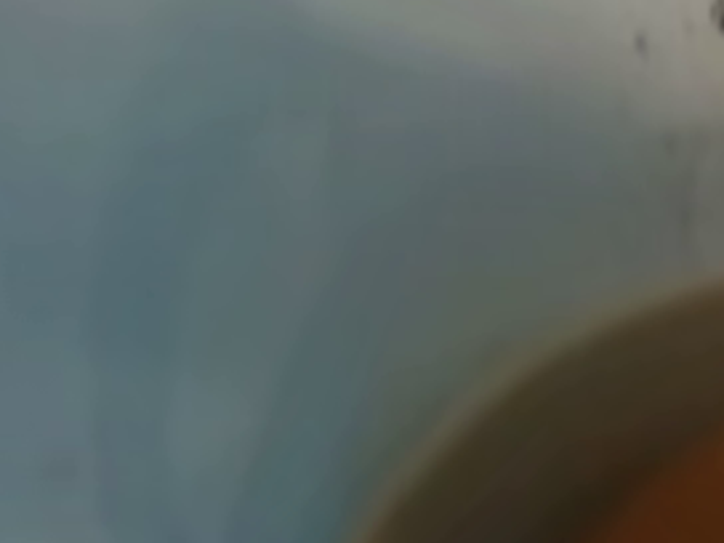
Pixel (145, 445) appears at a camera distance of 153 mm.
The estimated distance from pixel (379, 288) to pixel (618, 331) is 27 mm.
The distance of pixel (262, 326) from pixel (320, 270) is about 8 mm.
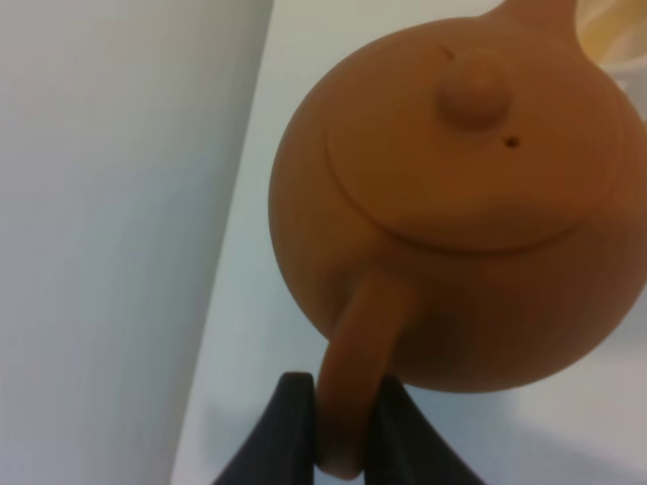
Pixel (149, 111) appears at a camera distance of 324 mm.
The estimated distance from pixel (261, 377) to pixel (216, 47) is 184 mm.
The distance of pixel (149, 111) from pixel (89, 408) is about 154 mm.
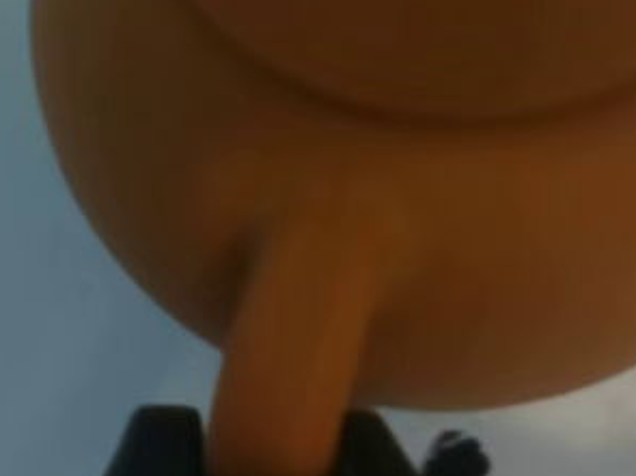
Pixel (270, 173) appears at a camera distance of 119 mm.
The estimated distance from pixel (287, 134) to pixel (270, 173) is 4 mm.
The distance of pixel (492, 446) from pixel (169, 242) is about 78 mm.
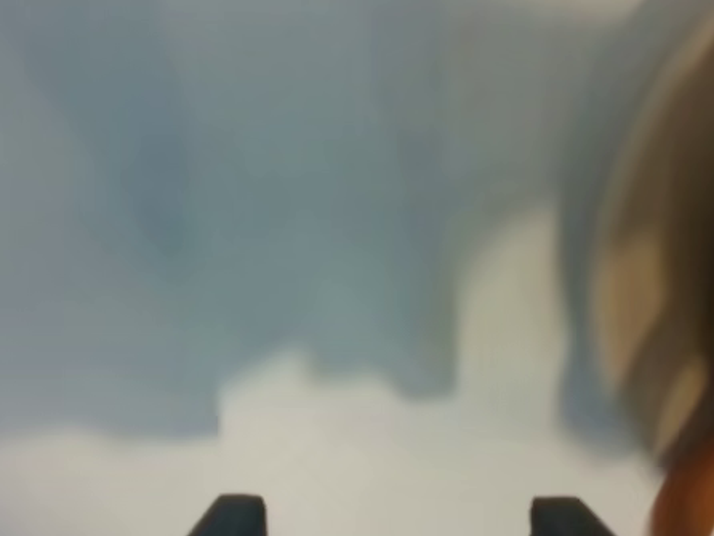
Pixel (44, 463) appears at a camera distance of 147 mm.
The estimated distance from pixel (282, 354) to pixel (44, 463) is 39 mm.
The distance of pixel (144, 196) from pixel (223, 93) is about 18 mm.
